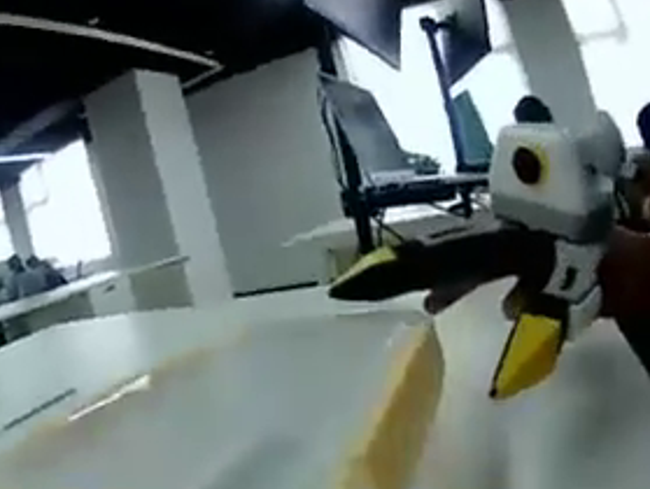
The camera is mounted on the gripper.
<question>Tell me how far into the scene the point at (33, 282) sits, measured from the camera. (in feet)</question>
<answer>The depth is 14.6 feet.</answer>
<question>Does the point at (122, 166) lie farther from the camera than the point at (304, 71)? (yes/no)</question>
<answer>No.</answer>
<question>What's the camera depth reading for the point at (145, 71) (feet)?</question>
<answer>Roughly 14.5 feet from the viewpoint.</answer>
